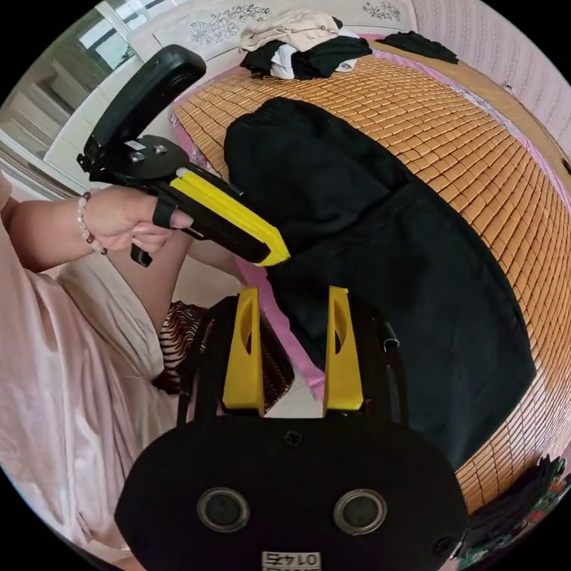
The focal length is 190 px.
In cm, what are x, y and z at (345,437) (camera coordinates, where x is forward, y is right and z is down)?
(4.1, 1.6, 4.2)

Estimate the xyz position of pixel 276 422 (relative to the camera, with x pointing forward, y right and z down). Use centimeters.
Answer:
(4.7, -0.3, 4.0)

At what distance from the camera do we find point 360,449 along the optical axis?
0.038m

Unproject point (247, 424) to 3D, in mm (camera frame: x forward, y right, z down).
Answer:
(46, -12, 40)

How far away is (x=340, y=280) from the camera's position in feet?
0.717

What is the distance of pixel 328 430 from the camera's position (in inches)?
1.72

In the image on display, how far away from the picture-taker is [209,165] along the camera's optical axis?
391 mm

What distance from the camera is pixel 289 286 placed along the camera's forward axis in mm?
243

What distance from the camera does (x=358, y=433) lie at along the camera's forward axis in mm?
42

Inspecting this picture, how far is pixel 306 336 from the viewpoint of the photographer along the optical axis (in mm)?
228

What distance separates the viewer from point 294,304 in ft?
0.771

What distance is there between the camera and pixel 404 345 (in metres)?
0.189
